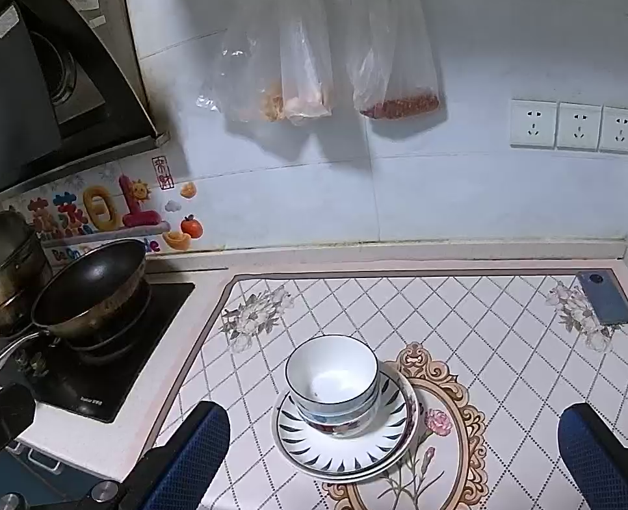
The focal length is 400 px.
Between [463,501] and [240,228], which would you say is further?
[240,228]

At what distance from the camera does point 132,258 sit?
0.838 meters

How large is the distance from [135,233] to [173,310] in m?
0.264

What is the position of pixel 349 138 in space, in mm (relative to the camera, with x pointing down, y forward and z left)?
(-217, 719, -60)

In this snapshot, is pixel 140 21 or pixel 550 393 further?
pixel 140 21

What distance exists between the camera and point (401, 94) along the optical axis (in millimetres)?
619

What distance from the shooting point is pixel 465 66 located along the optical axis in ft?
1.929

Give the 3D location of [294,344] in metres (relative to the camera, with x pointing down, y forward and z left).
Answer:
(0.156, 0.693, 0.037)

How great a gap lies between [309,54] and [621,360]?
69.9 cm

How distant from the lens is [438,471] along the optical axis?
1.430 ft

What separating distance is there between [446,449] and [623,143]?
2.088 ft

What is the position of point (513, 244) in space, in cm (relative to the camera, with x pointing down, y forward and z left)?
(-2.7, 74.9, -40.8)

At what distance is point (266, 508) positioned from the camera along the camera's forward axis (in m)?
0.443

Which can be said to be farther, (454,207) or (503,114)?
(454,207)

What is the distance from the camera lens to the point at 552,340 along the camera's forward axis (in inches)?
22.11

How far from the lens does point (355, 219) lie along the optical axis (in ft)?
2.689

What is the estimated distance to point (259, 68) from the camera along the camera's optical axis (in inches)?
24.09

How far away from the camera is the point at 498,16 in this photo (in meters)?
0.521

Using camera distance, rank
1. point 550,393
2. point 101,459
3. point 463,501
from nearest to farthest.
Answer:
point 463,501 < point 550,393 < point 101,459

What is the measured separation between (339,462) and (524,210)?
0.584 metres

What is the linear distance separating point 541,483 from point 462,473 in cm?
10.5

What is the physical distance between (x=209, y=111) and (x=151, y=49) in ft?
0.631

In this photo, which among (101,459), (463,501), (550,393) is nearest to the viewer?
(463,501)
